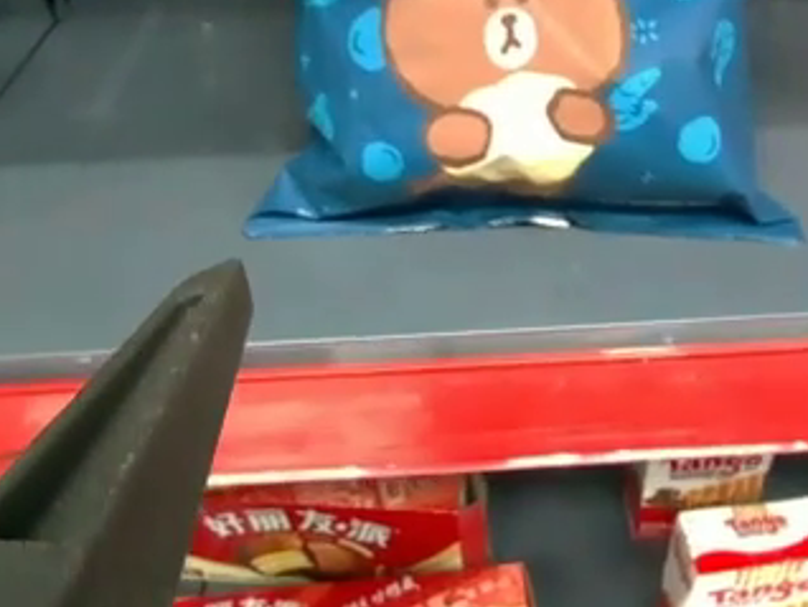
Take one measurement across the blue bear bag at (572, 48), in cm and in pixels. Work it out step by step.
True span ≈ 15.4 cm
Opposite edges: (297, 46), (742, 50)
Span in the image = √((742 − 297)² + (50 − 46)²) = 445 px
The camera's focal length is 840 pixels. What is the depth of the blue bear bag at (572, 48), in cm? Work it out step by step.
Depth = focal length × true span / span in the image = 840 × 15.4 / 445 = 29.1 cm
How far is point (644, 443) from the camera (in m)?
0.280
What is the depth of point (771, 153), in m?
0.352
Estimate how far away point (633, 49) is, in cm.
27.4
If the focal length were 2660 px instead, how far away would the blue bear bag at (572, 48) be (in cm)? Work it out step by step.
Depth = focal length × true span / span in the image = 2660 × 15.4 / 445 = 92.1 cm
